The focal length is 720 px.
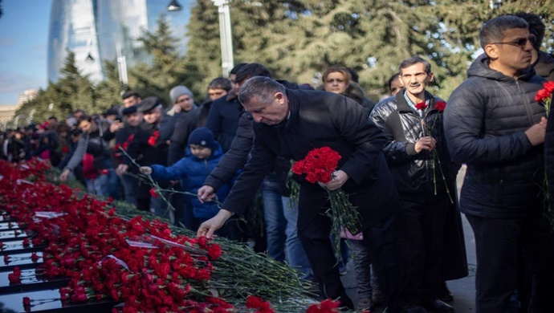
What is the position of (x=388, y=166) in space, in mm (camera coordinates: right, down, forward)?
(832, 75, 5398)

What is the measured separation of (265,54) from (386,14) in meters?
8.82

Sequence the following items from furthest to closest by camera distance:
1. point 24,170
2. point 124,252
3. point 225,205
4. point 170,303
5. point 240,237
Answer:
point 24,170, point 240,237, point 225,205, point 124,252, point 170,303

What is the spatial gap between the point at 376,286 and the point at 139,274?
2.97 meters

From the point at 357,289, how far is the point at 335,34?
30749 millimetres

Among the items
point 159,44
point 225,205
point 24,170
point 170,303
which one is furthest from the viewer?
point 159,44

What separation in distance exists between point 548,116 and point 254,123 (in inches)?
86.3

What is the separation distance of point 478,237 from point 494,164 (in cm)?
46

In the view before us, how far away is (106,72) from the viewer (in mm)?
60469

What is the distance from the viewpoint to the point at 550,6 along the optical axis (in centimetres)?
646

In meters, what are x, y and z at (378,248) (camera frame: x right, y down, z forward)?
(0.71, 0.64, 5.03)

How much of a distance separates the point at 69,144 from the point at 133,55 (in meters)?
63.3

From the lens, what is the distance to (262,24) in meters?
43.8

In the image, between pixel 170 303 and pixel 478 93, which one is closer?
pixel 170 303

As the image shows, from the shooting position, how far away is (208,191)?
5.28 m

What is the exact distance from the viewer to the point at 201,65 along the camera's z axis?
48312 mm

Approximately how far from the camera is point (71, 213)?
19.0ft

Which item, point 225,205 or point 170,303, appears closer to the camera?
point 170,303

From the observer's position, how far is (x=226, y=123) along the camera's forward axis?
7.92 metres

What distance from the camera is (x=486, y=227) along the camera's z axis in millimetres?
4250

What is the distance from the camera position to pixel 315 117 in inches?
189

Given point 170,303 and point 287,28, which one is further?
point 287,28

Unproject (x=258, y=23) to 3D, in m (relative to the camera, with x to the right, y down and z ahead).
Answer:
(-1.15, -8.07, 43.84)
